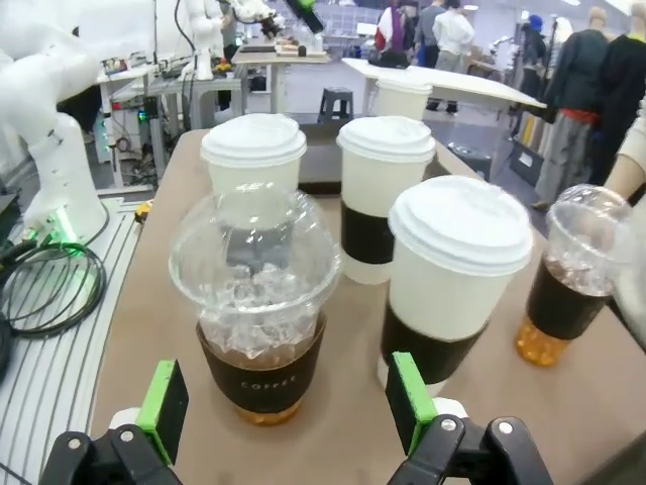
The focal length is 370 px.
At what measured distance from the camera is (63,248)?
0.58m

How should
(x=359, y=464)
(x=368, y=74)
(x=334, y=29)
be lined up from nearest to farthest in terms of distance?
(x=359, y=464), (x=368, y=74), (x=334, y=29)

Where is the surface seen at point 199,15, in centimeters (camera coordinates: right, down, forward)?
(-73.9, -140.1, 176.8)

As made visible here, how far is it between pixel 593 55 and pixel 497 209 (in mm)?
2592

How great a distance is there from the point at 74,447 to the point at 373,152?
0.28 metres

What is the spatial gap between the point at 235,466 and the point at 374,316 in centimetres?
19.7

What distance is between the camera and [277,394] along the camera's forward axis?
221 mm

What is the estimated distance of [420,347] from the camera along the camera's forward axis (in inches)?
9.16

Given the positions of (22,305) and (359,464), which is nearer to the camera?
(359,464)

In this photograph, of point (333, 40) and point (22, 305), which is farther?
point (333, 40)

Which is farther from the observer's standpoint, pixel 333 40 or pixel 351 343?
pixel 333 40

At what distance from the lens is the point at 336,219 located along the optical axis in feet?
1.65

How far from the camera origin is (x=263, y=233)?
171 millimetres

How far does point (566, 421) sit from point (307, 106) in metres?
4.21

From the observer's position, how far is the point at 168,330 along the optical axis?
0.33 m

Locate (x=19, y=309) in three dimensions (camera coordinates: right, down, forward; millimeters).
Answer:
(-540, 103, 482)

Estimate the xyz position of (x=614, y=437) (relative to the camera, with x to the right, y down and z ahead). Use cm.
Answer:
(27.6, 17.6, 23.3)

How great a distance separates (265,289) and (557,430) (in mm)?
287

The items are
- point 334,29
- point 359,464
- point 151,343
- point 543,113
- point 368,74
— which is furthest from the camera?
point 334,29

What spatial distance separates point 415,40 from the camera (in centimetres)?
512.3

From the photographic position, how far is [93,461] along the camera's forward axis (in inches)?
2.72

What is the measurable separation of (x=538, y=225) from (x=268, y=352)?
269.9 cm

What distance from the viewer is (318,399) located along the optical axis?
0.28 meters
